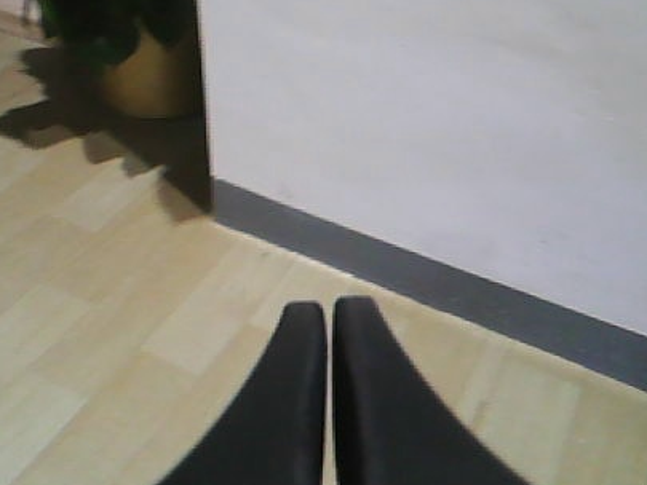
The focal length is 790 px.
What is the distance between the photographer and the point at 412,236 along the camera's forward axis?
1346 millimetres

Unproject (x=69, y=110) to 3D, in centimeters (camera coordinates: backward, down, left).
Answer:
(-188.0, -31.5, 60.8)

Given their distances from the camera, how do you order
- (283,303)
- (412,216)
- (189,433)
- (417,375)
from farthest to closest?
(283,303)
(412,216)
(189,433)
(417,375)

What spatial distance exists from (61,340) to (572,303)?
32.73 inches

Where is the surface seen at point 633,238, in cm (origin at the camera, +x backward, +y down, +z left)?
(-113.4, -0.6, -44.0)

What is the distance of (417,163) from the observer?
1.243 meters

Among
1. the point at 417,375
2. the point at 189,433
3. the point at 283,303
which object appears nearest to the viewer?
the point at 417,375

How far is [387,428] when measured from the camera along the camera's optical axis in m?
0.084

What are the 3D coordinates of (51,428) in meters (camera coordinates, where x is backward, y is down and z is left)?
(-1.215, 0.272, 0.400)

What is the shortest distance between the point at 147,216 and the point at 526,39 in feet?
2.847

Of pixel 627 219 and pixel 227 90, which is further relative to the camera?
pixel 227 90

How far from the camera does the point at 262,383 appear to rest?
0.094 m

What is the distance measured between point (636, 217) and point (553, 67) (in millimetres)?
250

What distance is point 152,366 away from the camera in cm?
130.6

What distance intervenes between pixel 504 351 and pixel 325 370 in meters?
1.291

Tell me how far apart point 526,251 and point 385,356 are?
1.184 meters

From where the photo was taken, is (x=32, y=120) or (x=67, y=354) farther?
(x=32, y=120)

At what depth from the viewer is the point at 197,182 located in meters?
1.676

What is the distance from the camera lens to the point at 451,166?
121.4cm

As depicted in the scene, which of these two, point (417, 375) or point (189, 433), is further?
point (189, 433)

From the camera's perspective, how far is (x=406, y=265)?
139.0cm

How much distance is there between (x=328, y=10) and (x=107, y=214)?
689 millimetres

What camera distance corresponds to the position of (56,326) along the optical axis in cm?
137.0
